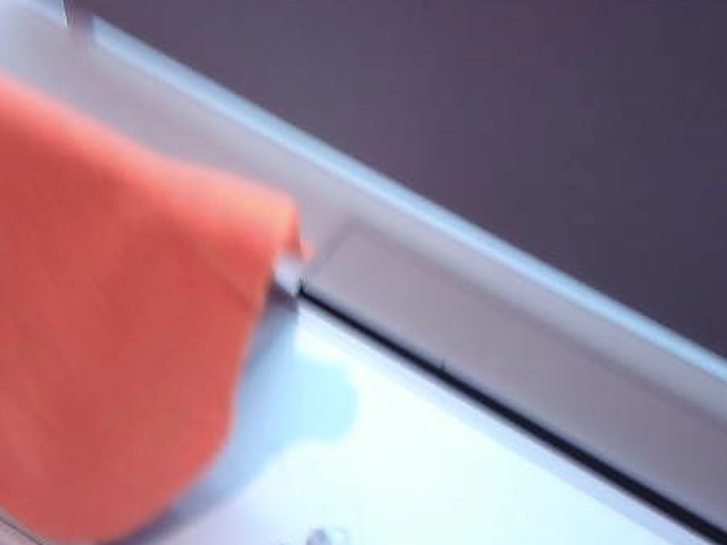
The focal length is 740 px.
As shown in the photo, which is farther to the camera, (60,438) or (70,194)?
(60,438)

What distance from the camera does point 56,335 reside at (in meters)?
0.318

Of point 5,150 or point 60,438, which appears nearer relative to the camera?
point 5,150

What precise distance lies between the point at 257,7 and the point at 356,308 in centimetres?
23.3

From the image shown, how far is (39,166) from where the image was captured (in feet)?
0.925

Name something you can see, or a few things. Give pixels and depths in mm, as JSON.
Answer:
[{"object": "cloth", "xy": [20, 326], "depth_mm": 324}]

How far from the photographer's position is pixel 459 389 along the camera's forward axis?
514mm

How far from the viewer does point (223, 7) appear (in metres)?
0.564

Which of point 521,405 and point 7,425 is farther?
point 521,405

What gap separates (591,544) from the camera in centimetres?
46.0

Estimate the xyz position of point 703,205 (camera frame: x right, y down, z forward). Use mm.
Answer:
(215, -42, 468)

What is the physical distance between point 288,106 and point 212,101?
0.094m

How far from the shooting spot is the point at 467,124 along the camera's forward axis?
0.519 m

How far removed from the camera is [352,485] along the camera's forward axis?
45.6 cm

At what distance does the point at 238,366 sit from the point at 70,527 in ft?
0.414

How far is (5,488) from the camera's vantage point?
38.1cm

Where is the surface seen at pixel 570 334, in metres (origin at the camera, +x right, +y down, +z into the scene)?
(0.157, 0.047, 0.562)

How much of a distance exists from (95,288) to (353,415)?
0.762 ft
